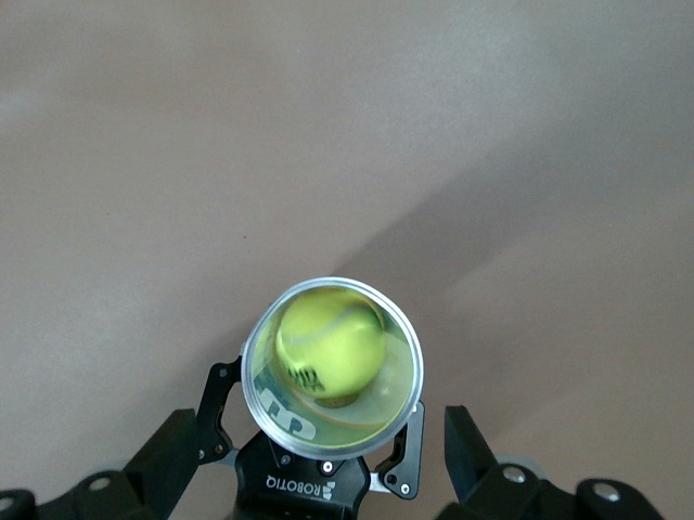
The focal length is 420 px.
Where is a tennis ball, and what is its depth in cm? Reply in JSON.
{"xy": [331, 335], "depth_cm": 17.0}
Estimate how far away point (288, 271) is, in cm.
37.6
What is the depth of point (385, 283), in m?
0.381
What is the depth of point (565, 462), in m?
0.411
